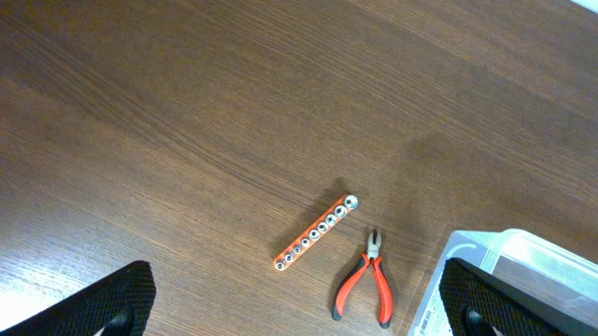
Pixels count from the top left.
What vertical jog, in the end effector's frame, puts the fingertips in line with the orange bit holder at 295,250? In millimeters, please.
down 168
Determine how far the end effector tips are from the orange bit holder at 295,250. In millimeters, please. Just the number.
263
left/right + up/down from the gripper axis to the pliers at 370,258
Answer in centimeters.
right 8.3, down 17.9
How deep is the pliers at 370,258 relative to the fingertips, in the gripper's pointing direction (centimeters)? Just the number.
20.3
